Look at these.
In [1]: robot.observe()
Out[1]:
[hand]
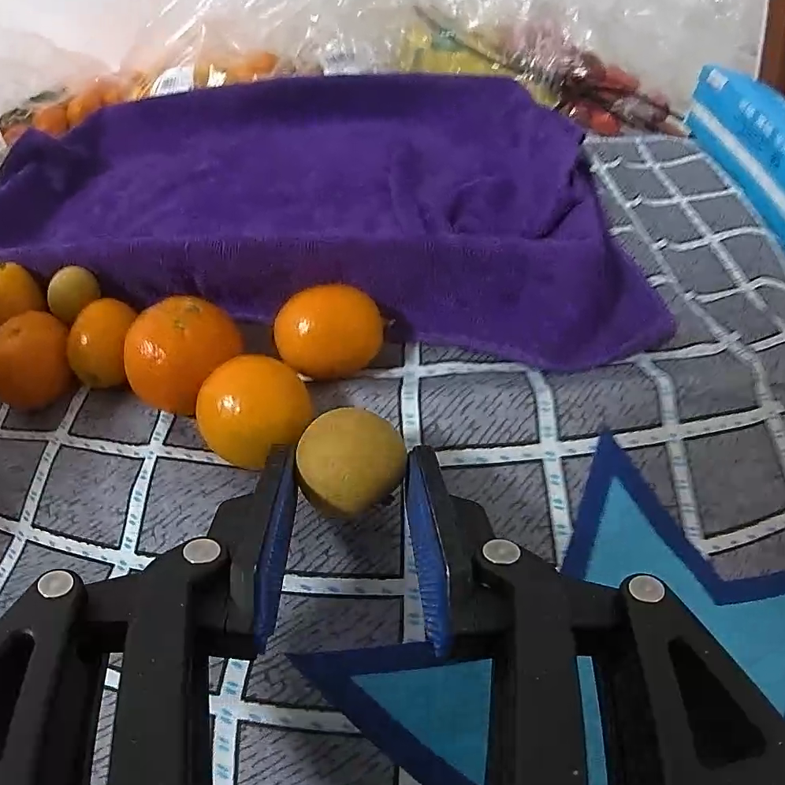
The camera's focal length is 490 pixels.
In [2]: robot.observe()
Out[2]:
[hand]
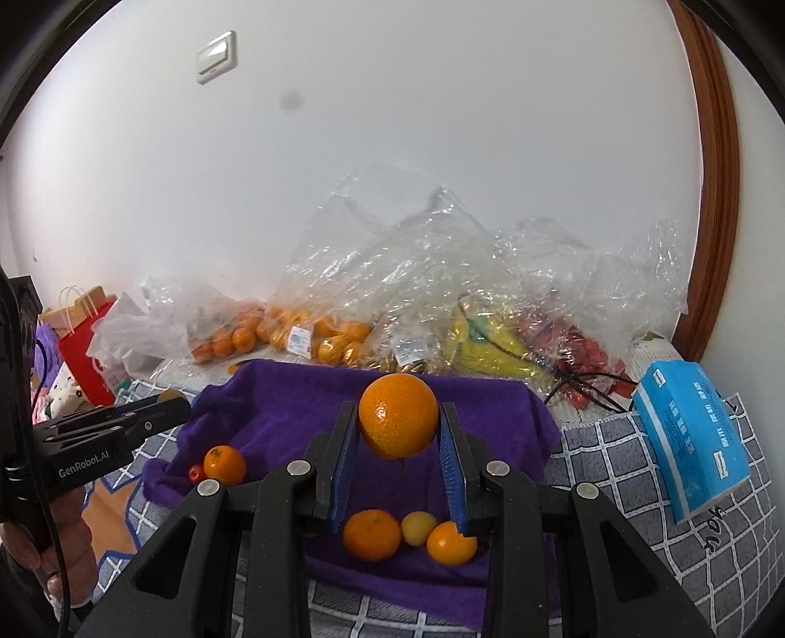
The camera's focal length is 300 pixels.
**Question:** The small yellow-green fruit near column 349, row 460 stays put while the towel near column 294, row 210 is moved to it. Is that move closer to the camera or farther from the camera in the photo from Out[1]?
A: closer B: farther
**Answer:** A

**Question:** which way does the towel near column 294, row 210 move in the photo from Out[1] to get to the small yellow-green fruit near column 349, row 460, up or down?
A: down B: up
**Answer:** A

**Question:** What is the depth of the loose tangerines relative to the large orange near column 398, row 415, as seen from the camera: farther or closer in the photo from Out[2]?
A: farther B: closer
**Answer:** A

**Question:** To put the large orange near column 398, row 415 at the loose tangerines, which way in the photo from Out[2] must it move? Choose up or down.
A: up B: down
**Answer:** B

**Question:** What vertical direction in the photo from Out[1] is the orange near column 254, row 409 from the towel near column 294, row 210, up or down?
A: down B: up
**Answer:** A

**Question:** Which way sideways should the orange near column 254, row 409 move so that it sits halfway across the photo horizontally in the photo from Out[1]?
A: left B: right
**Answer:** B

